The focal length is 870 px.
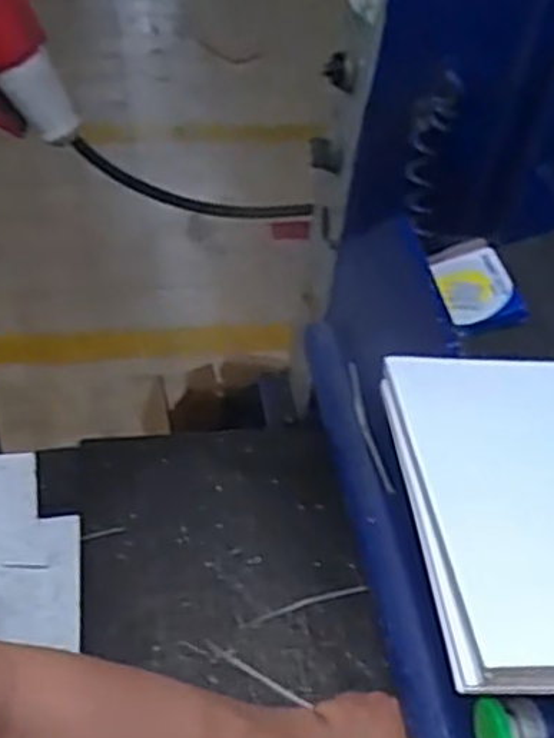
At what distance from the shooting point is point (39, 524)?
84.8 centimetres

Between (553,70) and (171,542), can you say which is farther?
(171,542)

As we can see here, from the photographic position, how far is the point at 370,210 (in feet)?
2.633

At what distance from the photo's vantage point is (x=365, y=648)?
753 mm

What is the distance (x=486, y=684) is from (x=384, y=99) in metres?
0.523

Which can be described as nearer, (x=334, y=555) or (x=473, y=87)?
(x=473, y=87)

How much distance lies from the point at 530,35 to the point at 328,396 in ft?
1.082

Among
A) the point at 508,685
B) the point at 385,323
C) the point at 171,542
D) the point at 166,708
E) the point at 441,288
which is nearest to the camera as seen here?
the point at 508,685

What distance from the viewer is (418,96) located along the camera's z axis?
74.5cm

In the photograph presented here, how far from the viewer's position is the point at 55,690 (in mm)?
461

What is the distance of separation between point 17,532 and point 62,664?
38.9 centimetres

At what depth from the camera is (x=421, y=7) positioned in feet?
2.295

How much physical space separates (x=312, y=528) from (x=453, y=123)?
15.34 inches

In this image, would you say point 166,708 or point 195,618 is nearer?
point 166,708

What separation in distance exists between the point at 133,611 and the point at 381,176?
0.440m

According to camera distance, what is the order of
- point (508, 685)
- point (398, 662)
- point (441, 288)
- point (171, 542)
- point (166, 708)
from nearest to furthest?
point (508, 685) < point (166, 708) < point (398, 662) < point (441, 288) < point (171, 542)

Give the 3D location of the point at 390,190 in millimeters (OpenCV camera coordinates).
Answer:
(96, -151, 780)

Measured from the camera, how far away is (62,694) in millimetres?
464

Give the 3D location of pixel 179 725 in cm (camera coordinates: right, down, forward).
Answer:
(-5.9, 21.6, 50.2)

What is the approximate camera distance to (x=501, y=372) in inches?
20.89

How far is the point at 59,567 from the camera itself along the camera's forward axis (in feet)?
2.664

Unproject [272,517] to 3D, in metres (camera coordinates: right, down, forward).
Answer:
(-0.004, 0.150, 0.866)

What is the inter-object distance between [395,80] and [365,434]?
286 millimetres
